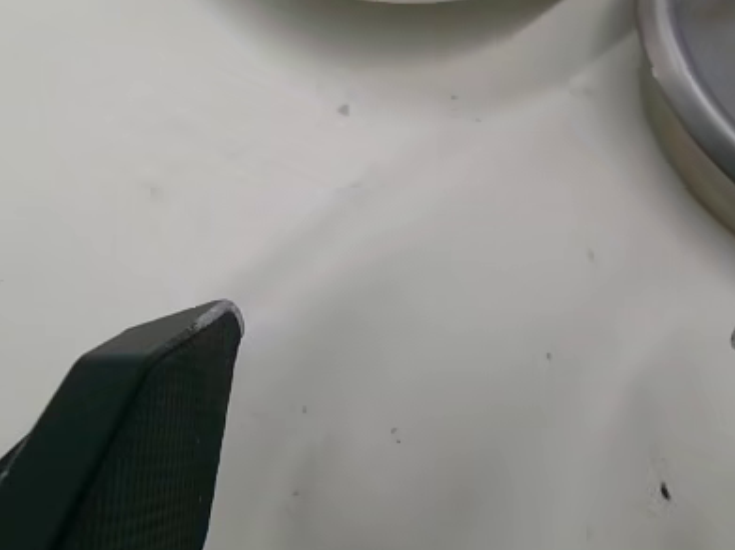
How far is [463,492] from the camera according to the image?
125mm

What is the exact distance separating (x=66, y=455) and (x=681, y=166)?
0.13 metres

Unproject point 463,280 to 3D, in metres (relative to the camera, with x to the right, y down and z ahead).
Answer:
(0.018, 0.001, 0.141)

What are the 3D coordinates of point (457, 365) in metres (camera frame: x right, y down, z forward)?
(0.017, 0.017, 0.135)

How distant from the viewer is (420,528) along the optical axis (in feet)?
0.40

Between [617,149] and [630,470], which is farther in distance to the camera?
[617,149]

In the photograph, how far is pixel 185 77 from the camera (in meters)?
0.16

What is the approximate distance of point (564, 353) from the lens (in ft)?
0.44

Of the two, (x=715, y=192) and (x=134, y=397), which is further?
(x=715, y=192)

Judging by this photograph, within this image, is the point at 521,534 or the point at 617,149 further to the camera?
the point at 617,149

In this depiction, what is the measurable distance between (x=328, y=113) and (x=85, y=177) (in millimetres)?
51

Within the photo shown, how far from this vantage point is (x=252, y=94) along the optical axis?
0.524 feet

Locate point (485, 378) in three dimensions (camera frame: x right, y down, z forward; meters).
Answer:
(0.022, 0.019, 0.133)

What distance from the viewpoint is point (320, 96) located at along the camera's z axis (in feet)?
0.52

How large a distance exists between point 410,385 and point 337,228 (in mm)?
35

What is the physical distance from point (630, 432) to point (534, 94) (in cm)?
7.6

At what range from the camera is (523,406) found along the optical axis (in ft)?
0.43

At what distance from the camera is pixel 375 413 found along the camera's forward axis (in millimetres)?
131

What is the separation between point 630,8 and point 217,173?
0.335 feet

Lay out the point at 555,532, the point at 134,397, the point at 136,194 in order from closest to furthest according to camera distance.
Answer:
the point at 134,397 → the point at 555,532 → the point at 136,194

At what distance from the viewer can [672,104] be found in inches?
5.13

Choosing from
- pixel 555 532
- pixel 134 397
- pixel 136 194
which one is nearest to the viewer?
pixel 134 397

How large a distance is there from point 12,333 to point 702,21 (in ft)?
0.52
